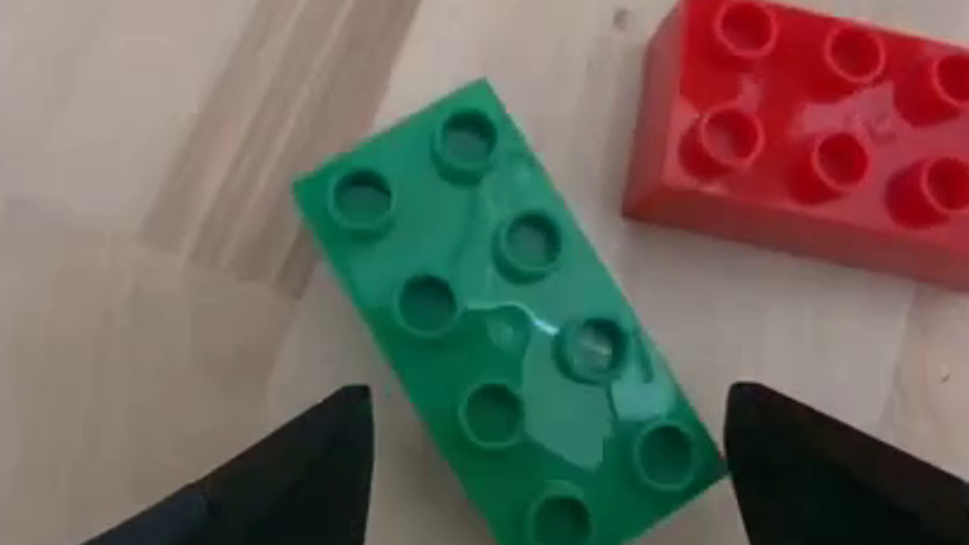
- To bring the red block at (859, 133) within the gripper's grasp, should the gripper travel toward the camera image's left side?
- no
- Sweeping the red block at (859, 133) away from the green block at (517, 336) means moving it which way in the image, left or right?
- right
